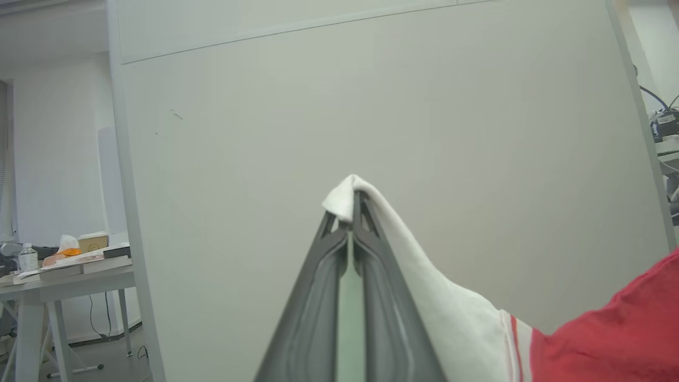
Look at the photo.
I'm wondering how far the plain pale wall panel located at (424, 106) is from the surface at (197, 329). Approx. 641 mm.
I'm wondering how far the surface at (221, 81) is from the surface at (234, 302). Approx. 434 mm.
I'm wondering how far the surface at (525, 166) is from the surface at (554, 254). Approx. 191 mm.
